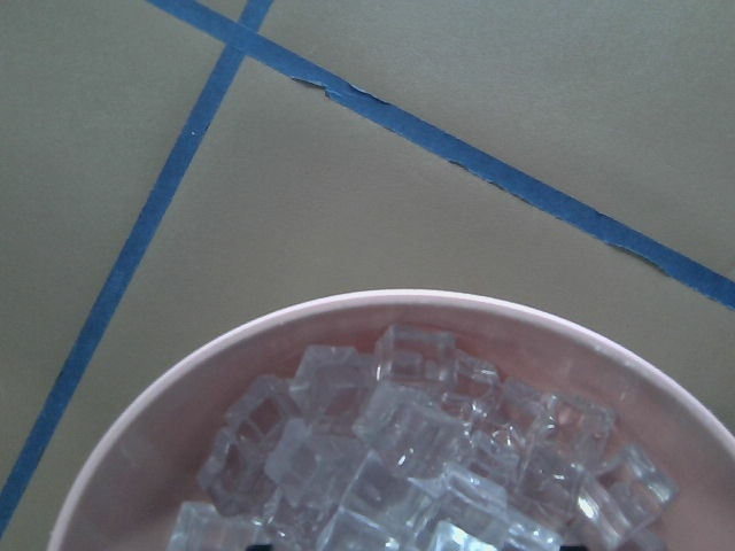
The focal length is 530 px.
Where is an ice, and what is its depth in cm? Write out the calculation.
Position in the image: (200, 530)
Endpoints: (175, 526), (262, 526)
Span in pixels = 262 - 175 = 87 px
Physical span ≈ 3.2 cm
Depth = focal length × physical span / span in pixels = 530 × 3.2 / 87 = 19.5 cm
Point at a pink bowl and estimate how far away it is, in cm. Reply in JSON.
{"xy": [131, 487], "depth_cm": 16.0}
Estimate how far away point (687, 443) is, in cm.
14.2
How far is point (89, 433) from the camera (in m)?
0.24
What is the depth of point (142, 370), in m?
0.24
